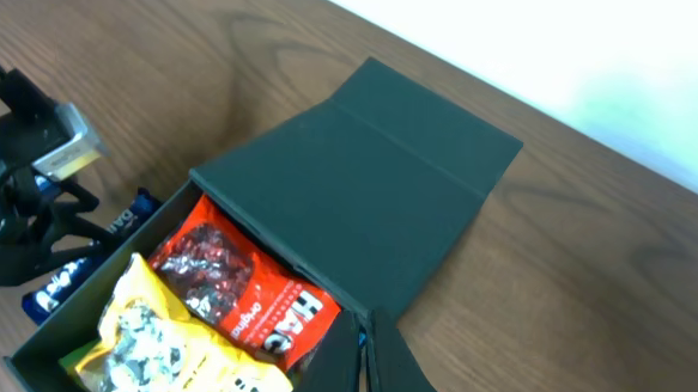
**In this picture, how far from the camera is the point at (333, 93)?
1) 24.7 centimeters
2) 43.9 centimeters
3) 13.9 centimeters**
2

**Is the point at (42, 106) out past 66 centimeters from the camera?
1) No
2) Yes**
1

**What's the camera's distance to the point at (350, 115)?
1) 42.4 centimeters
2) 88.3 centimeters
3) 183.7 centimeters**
1

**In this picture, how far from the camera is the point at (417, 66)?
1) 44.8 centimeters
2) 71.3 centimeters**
1

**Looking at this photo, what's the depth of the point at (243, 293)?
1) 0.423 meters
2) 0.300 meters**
2

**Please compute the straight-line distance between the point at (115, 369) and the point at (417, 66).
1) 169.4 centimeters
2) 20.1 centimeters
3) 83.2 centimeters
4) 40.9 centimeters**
4

